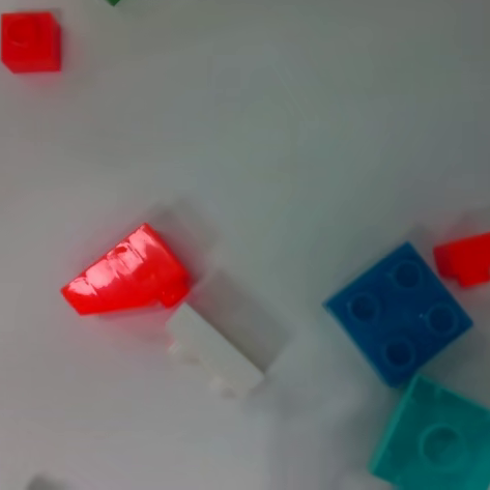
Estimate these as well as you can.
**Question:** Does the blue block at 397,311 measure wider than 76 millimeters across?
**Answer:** No

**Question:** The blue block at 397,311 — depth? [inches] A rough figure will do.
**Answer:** About 7 inches from the camera.

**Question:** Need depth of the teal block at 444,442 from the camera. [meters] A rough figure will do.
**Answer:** 0.18 meters from the camera.

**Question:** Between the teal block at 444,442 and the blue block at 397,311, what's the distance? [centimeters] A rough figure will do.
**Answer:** Close to 4 centimeters.

